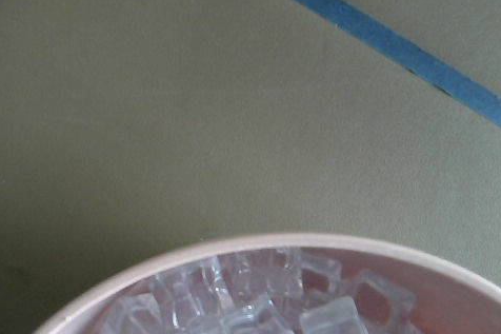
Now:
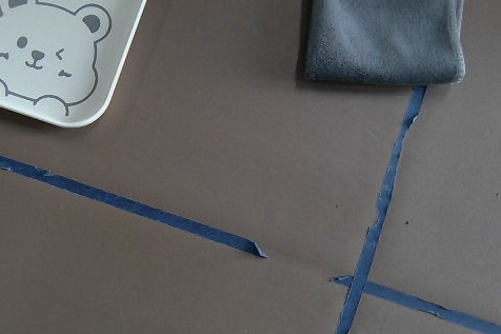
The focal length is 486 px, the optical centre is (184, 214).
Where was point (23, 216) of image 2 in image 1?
out of view
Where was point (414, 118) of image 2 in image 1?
out of view
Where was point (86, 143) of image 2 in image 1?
out of view
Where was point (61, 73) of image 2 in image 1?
out of view
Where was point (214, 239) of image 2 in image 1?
out of view
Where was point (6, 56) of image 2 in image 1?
out of view
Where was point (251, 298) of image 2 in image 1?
out of view
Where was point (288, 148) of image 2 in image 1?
out of view
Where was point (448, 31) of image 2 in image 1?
out of view
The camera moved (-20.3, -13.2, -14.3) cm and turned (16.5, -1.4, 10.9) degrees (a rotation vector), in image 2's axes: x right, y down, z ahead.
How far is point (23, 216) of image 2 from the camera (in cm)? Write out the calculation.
In image 1: out of view, so can't triangulate
Estimated depth ≈ 39.6 cm
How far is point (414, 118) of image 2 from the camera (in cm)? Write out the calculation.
In image 1: out of view, so can't triangulate
Estimated depth ≈ 38.8 cm
